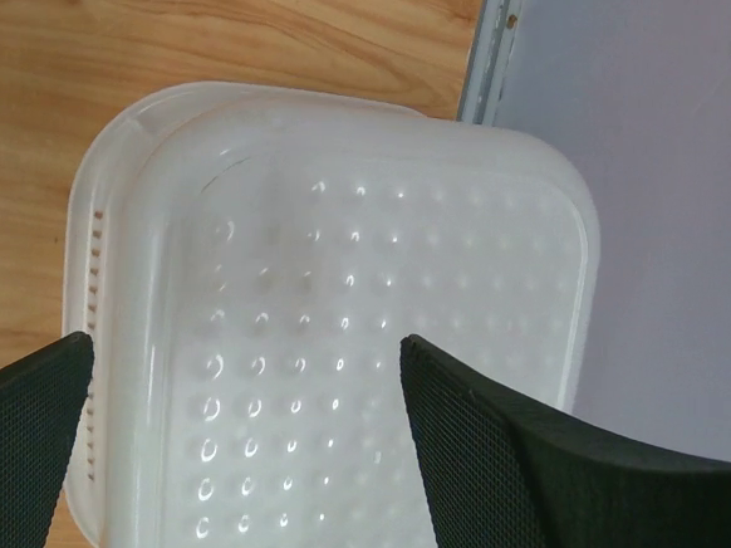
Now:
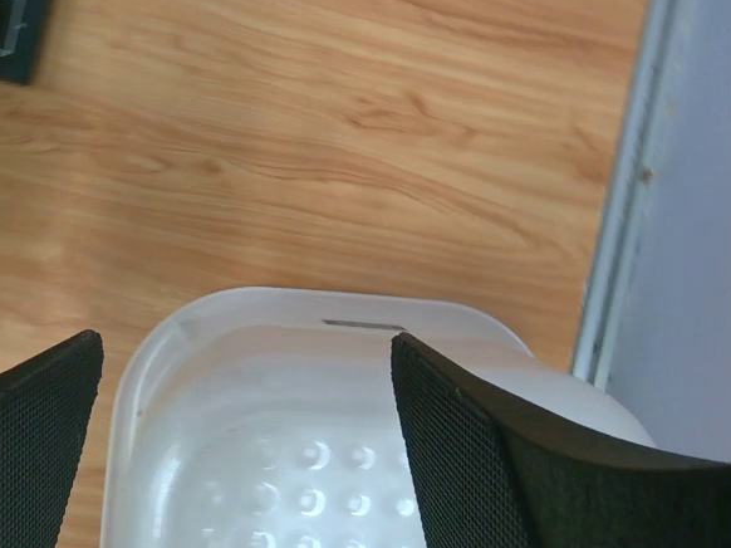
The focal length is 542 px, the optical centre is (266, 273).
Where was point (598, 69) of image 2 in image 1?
out of view
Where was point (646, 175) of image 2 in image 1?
[511, 20]
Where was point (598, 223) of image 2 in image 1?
[465, 63]
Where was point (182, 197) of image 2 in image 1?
[38, 33]
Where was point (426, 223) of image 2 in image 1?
[302, 62]
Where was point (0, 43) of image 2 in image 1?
out of view
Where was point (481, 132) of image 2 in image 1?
out of view
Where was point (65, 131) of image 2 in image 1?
out of view
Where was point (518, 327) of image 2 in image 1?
hidden
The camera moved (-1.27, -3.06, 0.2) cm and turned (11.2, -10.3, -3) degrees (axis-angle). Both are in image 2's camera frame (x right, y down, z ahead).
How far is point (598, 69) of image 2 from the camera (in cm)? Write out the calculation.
Match in image 1: out of view, so can't triangulate
Depth ≈ 36.2 cm
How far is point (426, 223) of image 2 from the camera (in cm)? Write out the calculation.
Match in image 1: (302, 62)
Lens distortion: small
Without the rotation = (302, 62) rotated by (-11.2, 10.3, 3) degrees = (406, 177)
Shift in y = 177 - 223 = -46 px
Pixels from centre = 177 - 273 = -96 px
Depth = (focal length × move down - pixels from centre × move ahead) / shift = (542 × (-3.06) - (-96) × 0.2) / (-46) = (-1658.52 - (-19.2)) / (-46) = -1639.32 / (-46) = 35.6 cm
